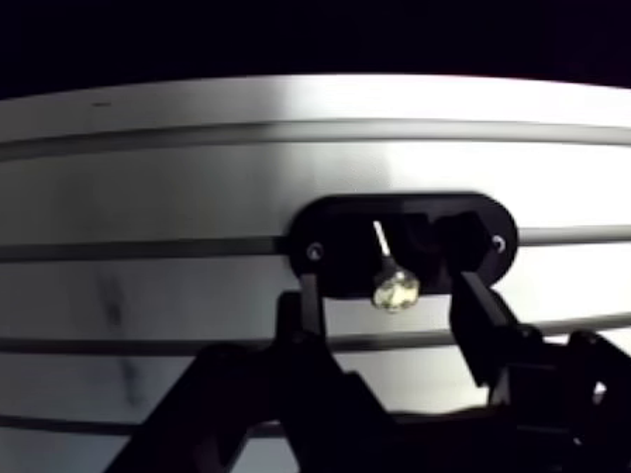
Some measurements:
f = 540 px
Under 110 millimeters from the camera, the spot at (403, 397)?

no

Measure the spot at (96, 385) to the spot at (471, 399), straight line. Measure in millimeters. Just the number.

195

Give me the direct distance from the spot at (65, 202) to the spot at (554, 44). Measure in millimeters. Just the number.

235

